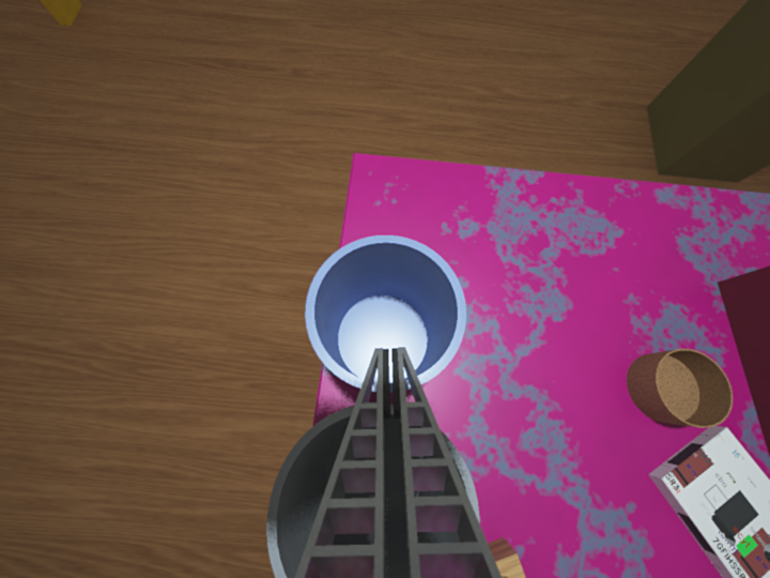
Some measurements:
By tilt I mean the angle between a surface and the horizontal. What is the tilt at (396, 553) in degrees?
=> 85
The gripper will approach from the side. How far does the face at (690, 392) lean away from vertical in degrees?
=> 90
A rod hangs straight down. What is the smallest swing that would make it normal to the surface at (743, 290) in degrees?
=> 90
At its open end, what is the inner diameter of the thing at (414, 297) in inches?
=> 2.7
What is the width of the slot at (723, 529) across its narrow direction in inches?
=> 0.2
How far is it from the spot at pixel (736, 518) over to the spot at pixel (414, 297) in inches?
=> 9.8
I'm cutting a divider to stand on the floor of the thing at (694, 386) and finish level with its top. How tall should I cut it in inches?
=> 0.9
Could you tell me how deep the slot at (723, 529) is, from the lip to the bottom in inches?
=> 0.3
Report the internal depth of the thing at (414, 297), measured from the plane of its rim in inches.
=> 3.7
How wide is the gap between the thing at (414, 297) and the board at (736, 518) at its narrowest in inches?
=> 6.6
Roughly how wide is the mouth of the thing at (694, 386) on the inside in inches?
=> 1.9
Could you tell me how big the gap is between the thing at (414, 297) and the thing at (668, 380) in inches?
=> 5.7
